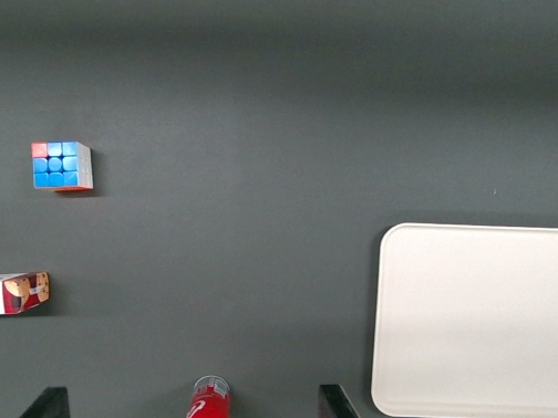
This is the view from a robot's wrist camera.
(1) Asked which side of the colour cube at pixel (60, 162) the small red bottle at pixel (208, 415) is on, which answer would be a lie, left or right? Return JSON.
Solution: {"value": "left"}
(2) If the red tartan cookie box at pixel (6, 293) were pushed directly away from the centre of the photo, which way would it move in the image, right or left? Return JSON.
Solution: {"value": "left"}
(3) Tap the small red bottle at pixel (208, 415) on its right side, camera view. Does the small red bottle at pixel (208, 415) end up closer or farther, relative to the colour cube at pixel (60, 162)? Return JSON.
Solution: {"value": "closer"}
